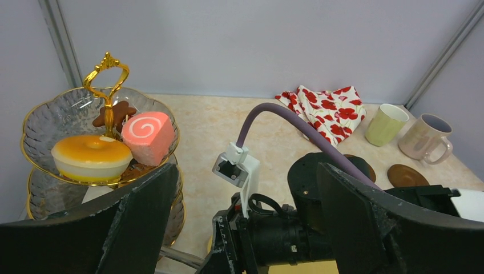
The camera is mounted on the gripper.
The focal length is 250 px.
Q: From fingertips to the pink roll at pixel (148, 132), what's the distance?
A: 162 millimeters.
